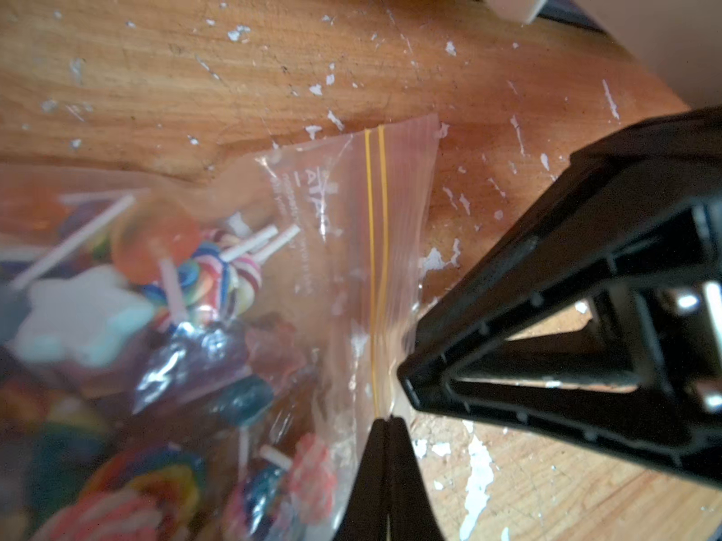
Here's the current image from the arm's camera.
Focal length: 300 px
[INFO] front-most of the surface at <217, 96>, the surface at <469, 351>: The surface at <469, 351>
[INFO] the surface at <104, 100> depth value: 0.102 m
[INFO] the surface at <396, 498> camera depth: 0.065 m
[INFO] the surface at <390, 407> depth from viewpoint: 0.120 m
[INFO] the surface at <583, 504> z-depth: 0.158 m
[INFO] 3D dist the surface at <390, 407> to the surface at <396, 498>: 0.055 m
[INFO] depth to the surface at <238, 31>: 0.117 m
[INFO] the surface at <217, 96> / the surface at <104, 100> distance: 0.033 m
